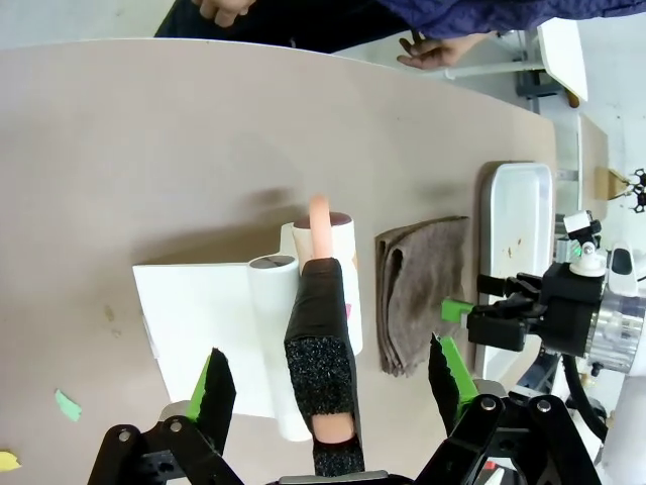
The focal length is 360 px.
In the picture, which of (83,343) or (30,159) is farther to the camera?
(83,343)

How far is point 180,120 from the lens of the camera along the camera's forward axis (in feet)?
0.693

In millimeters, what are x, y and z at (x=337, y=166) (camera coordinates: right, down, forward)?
(6, -81, 305)

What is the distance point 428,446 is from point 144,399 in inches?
17.61

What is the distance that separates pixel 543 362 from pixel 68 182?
8.898ft

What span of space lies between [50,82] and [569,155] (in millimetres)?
3968

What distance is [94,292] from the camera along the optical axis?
192mm

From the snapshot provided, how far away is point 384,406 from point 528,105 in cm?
366.2

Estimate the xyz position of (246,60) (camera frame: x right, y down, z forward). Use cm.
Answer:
(-6.0, -14.6, 23.3)

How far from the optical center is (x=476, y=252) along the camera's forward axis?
498mm

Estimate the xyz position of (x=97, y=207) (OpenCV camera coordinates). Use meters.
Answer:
(-0.139, -0.032, 0.186)

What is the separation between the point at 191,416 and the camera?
0.098m

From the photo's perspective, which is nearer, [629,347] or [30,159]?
[30,159]

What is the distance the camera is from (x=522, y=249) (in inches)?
24.86

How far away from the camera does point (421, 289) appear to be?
15.81 inches

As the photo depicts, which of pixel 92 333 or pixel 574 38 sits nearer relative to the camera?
pixel 92 333

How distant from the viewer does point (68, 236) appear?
177 mm

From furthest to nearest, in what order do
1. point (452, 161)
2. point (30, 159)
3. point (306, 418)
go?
point (452, 161) > point (30, 159) > point (306, 418)

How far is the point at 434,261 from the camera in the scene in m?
0.410

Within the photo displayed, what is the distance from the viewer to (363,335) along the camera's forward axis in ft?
1.182

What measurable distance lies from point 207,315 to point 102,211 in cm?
9.1

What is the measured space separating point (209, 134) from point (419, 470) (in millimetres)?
555

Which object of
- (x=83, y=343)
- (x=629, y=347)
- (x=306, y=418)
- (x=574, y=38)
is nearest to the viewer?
(x=306, y=418)
